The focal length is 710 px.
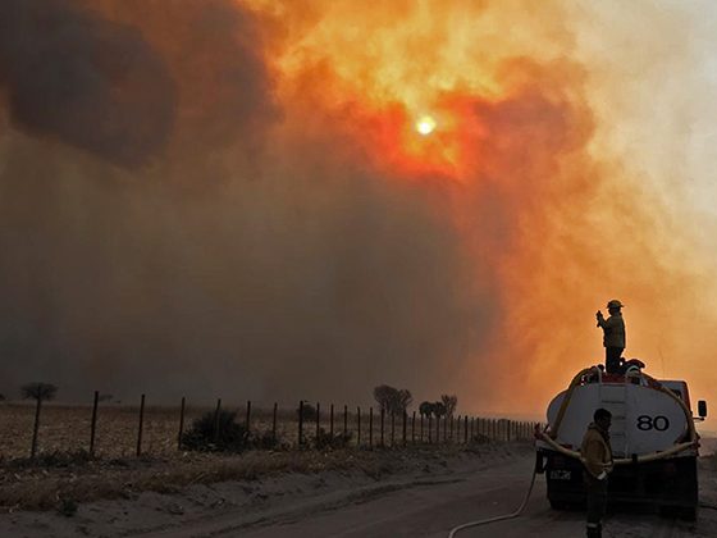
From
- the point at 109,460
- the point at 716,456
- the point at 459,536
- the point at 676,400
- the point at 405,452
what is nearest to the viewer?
the point at 459,536

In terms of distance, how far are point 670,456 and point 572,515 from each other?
2609 mm

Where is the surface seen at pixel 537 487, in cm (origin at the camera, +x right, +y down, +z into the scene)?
(569, 697, 2283)

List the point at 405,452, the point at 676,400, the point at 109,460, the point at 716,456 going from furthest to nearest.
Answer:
the point at 716,456, the point at 405,452, the point at 109,460, the point at 676,400

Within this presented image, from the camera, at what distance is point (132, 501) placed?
14841 millimetres

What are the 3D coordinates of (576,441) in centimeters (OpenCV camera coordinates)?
(479, 379, 1576)

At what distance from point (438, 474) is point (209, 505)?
14428 mm

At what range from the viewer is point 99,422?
55.9m

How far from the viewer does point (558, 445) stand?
15888mm

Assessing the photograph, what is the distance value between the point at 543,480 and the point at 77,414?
6292cm

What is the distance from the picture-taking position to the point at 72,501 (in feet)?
43.9

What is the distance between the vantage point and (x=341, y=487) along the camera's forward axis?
72.1 ft

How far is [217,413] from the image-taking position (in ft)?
101

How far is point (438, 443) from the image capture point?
43.5 meters

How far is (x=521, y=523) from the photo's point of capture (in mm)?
15062

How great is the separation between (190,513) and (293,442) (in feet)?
71.7

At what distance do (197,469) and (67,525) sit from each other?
21.7 feet

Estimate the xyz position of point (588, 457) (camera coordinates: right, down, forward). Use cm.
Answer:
(387, 319, 1211)

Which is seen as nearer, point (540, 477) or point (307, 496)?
point (307, 496)

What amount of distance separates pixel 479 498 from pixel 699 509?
5458 mm

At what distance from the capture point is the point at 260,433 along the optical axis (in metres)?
38.0

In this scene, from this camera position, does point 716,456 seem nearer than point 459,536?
No

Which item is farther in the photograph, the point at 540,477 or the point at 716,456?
the point at 716,456
